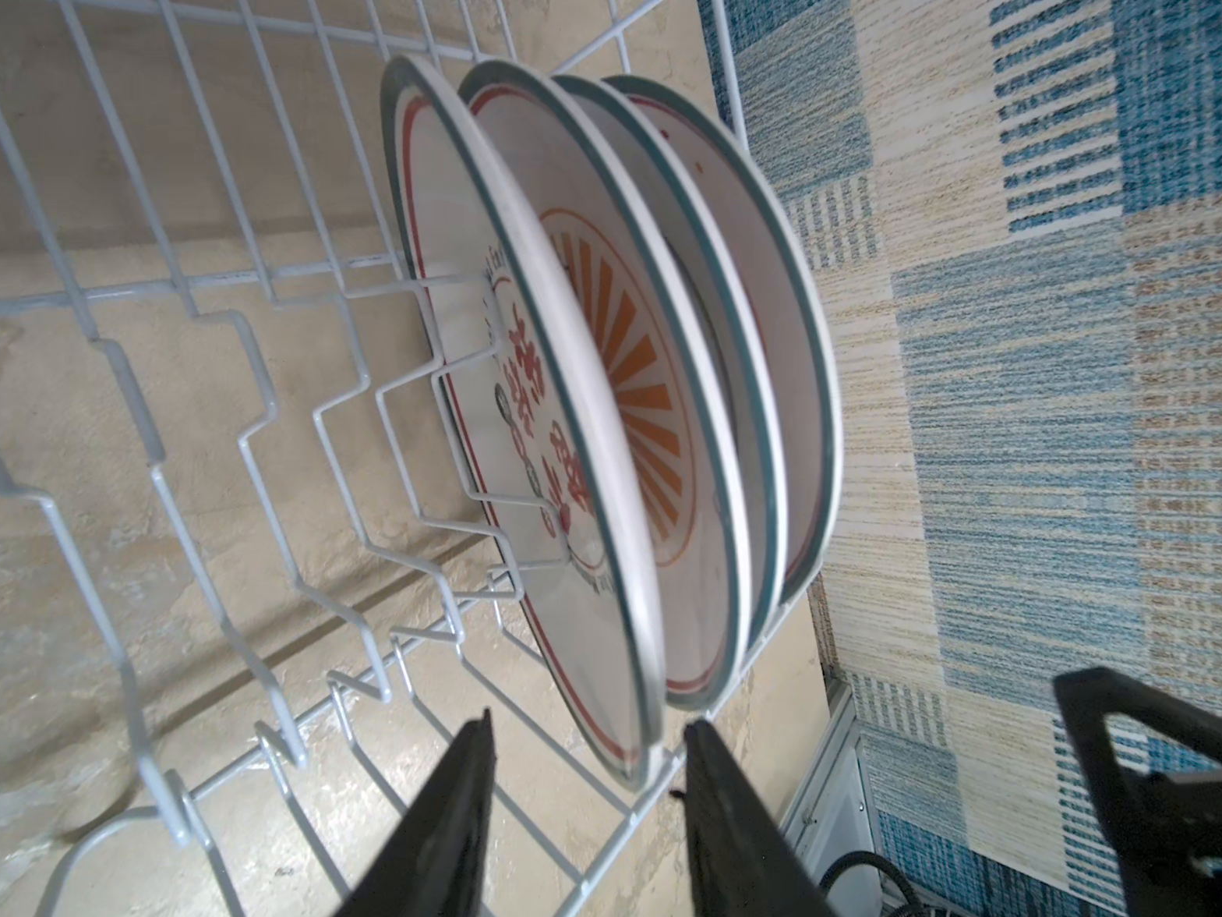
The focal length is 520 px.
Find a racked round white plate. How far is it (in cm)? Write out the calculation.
Pixel: (750, 216)
Opposite edges: (681, 95), (829, 536)
Size in pixels = sqrt((829 - 681)^2 + (536 - 95)^2) = 465 px
Physical size ≈ 11.8 cm
Depth = focal length * physical size / size in pixels = 520 * 11.8 / 465 = 13.2 cm
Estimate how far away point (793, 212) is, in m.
0.508
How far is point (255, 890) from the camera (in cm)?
20.0
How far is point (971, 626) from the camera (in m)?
0.517
